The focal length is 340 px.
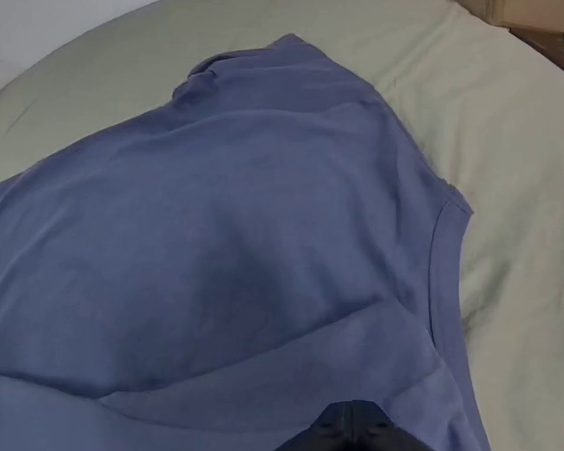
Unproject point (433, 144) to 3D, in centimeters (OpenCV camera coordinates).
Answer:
(11.8, -6.8, 24.5)

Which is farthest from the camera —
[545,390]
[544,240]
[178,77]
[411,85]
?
[178,77]

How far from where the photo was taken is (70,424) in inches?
6.66

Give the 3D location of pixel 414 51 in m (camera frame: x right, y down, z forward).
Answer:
(0.146, -0.213, 0.346)

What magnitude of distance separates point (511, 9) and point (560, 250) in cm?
45.3

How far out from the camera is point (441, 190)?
20.5cm

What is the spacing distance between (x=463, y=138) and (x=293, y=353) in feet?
0.71

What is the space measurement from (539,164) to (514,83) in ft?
0.45

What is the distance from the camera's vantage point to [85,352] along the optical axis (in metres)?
0.20

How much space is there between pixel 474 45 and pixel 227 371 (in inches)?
17.82

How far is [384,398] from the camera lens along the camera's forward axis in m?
0.14

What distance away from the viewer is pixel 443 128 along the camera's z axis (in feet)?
0.84

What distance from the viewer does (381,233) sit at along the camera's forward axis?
199mm

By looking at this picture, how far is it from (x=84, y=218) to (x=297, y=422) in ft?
0.82

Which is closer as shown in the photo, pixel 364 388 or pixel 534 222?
pixel 364 388

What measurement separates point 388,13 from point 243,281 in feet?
1.53

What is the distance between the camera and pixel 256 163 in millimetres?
260

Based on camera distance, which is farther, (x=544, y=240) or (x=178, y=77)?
(x=178, y=77)

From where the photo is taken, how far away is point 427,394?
0.13 meters

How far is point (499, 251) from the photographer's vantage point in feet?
0.59

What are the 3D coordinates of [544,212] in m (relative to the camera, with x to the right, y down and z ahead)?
(0.183, -0.015, 0.188)

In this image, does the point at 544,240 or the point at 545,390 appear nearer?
the point at 545,390

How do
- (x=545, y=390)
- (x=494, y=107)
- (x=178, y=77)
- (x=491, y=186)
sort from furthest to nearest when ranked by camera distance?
1. (x=178, y=77)
2. (x=494, y=107)
3. (x=491, y=186)
4. (x=545, y=390)
